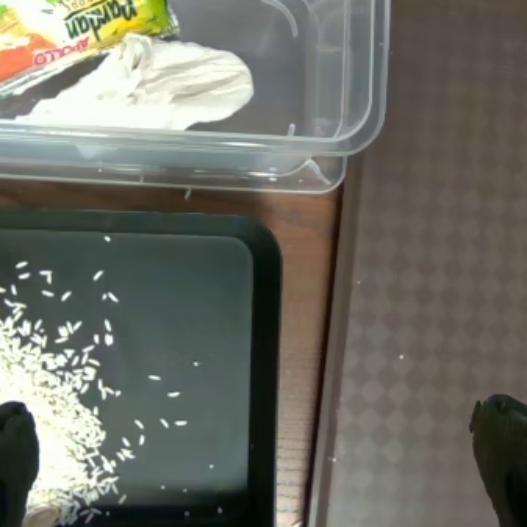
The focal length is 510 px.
Q: Which side of the fingers is the snack wrapper @ (2,43) on, and how far over, in centimeters?
A: 13.4 cm to the left.
Q: Camera frame question: should the TCP go up or down to point at the snack wrapper @ (2,43)?
A: Up.
Q: What distance along the pointing axis separates the jaws from the snack wrapper @ (2,43), in centimeters?
A: Around 22.1 cm.
